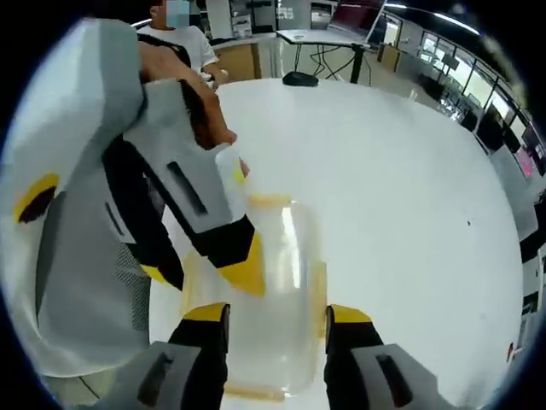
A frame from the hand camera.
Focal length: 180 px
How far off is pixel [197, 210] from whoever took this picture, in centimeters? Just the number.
7.0
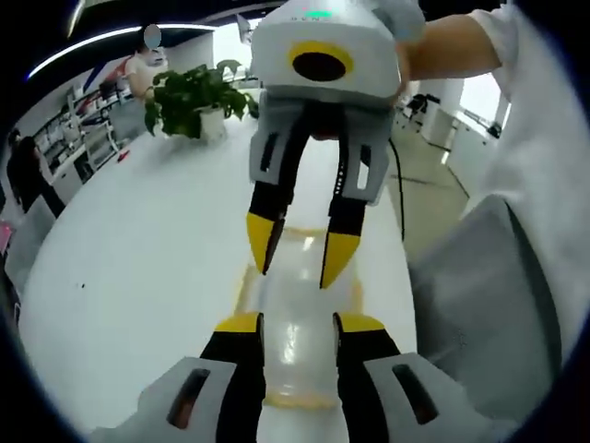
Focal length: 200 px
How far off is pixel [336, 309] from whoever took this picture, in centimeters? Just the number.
22.9
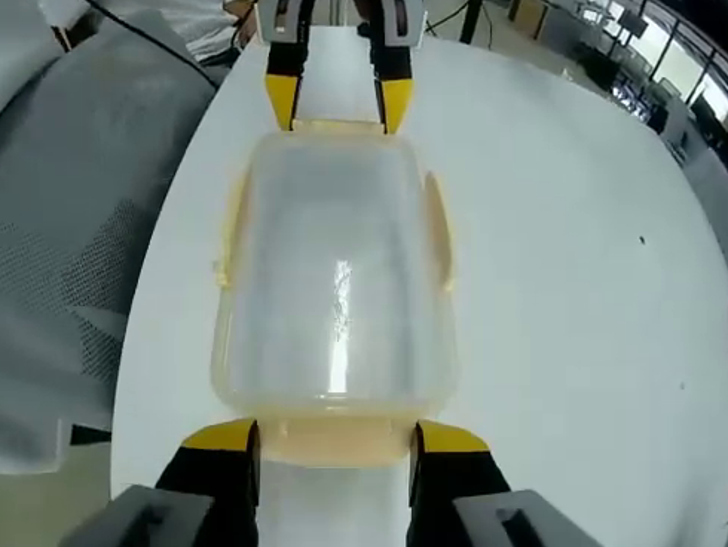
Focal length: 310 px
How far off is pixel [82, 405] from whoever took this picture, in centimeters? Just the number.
14.5
